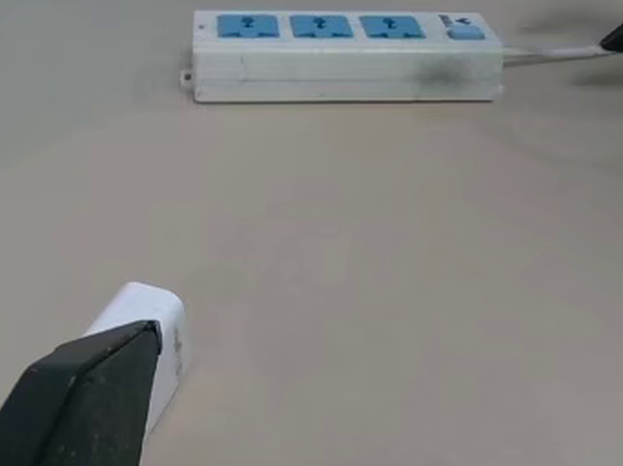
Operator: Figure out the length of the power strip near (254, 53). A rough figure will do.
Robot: 0.16 meters
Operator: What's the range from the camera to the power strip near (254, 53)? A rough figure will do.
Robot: 0.37 meters
